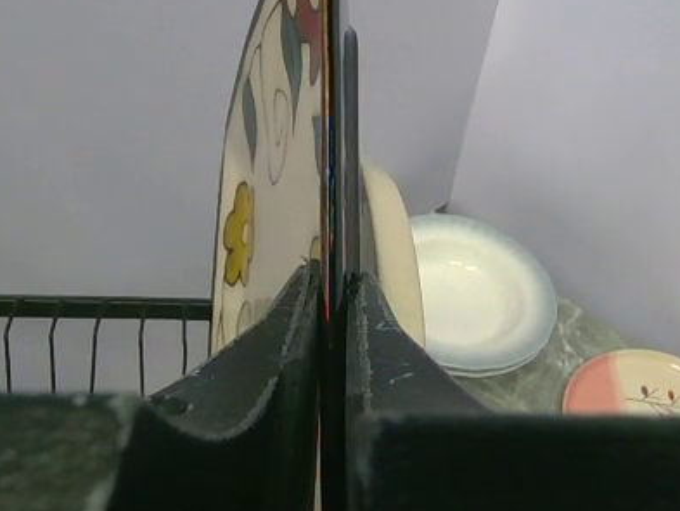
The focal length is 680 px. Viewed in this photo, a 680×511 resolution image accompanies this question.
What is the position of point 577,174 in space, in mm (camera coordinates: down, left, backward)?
(-89, -258, -722)

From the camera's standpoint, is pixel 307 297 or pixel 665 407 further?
pixel 665 407

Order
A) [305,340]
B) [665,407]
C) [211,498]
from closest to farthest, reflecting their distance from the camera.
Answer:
[211,498], [305,340], [665,407]

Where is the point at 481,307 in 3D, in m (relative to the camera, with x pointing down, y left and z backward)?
(0.054, -0.151, -0.719)

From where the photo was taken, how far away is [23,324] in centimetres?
48.8

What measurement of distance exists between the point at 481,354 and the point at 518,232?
22.3 cm

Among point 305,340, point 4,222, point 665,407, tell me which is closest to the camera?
point 305,340

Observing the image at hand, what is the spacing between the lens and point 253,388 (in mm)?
84

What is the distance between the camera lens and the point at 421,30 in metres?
0.63

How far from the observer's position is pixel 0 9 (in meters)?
0.35

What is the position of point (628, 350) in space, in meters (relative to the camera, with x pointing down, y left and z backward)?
(0.100, -0.304, -0.708)

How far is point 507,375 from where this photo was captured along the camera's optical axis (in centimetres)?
68.8

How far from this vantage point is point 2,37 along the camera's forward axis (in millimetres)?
362

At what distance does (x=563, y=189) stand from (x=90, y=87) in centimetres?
52.1

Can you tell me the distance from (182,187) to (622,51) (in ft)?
1.40

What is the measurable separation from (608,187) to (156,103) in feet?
1.56

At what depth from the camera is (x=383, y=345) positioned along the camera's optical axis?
0.327 ft

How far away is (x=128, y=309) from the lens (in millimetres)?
398

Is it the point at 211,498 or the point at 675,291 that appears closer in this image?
the point at 211,498

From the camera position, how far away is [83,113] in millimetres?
426

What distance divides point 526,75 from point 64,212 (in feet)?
1.60

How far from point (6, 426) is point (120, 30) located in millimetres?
419

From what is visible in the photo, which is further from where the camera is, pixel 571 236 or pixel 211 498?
pixel 571 236
